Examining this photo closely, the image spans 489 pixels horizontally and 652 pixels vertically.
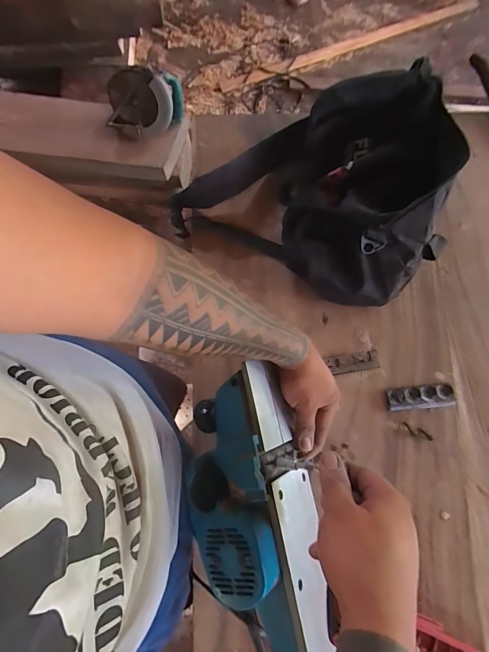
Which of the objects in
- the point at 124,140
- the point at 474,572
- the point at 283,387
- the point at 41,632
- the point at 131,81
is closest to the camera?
the point at 41,632

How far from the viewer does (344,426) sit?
53.4 centimetres

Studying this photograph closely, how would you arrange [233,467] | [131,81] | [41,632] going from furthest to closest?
1. [131,81]
2. [233,467]
3. [41,632]

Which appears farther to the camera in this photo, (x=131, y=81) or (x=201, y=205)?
(x=131, y=81)

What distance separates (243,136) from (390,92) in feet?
0.786

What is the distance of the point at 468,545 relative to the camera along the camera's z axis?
0.507m

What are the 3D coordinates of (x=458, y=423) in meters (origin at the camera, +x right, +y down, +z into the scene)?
(0.333, 0.151, 0.546)

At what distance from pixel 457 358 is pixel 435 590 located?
0.335m

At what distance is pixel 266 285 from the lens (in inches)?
22.79

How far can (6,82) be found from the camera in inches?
52.64

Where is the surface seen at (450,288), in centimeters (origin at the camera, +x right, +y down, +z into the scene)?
(34.7, -6.3, 59.0)

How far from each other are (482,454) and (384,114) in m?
0.548

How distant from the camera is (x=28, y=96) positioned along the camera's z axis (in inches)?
44.31

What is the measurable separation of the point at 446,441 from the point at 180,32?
178.2 centimetres

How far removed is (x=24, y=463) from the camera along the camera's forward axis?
0.586 ft

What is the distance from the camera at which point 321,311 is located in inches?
22.66

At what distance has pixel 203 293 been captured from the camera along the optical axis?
313mm

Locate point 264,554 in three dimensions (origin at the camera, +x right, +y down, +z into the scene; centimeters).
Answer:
(2.0, 23.0, 35.3)

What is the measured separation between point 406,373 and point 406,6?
201.0 cm

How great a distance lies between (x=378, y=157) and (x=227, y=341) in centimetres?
39.6

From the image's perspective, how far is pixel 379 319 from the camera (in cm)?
57.0

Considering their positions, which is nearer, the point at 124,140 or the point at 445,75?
the point at 124,140

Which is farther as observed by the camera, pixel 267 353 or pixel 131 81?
pixel 131 81
